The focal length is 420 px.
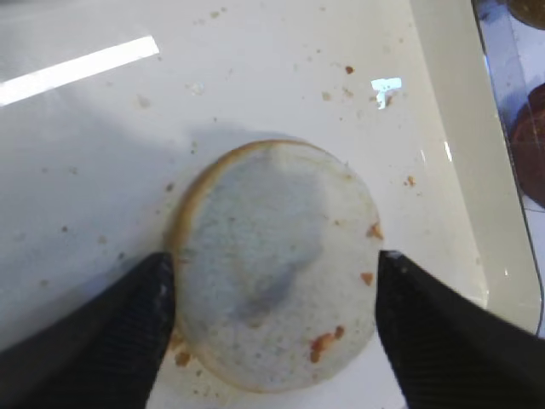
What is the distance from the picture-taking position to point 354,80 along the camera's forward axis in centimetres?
17.9

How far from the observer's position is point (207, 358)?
13.8 cm

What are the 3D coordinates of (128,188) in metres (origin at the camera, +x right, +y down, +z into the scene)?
(-0.046, 0.001, 0.132)

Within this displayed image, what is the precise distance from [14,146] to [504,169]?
203 mm

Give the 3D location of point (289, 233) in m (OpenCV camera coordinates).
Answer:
(0.006, 0.017, 0.150)

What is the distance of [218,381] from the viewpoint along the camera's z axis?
0.151 metres

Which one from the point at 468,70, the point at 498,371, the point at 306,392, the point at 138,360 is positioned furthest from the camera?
the point at 468,70

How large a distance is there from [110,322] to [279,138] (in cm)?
9.8

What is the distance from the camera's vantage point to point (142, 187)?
0.440ft

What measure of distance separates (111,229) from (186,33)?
0.225 feet

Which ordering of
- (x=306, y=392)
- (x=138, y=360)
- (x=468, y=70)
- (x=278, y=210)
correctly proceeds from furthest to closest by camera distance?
(x=468, y=70)
(x=306, y=392)
(x=278, y=210)
(x=138, y=360)

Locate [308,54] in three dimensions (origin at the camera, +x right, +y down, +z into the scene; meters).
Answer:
(0.014, -0.052, 0.166)

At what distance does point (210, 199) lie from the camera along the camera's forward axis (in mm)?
136

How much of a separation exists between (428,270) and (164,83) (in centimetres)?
15.3

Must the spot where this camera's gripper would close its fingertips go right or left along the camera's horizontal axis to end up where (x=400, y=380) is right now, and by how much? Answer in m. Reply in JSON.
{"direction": "right", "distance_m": 0.030}

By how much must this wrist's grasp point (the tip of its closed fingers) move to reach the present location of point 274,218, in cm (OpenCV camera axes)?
(-0.1, -1.6, 2.6)

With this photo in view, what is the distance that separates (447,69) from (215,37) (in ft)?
0.377

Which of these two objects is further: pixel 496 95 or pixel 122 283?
pixel 496 95

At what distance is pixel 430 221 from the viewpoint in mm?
207

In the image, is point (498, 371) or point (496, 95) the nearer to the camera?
point (498, 371)

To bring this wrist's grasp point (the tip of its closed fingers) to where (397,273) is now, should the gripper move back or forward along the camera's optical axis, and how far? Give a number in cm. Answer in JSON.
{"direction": "back", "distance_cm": 1.9}

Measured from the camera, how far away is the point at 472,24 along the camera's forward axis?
18.5cm

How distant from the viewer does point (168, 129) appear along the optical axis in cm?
13.8

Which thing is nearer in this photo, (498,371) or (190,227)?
(498,371)

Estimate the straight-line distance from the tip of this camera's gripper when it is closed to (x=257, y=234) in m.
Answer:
0.026

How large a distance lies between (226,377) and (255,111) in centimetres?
9.3

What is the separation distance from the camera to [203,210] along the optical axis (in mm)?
135
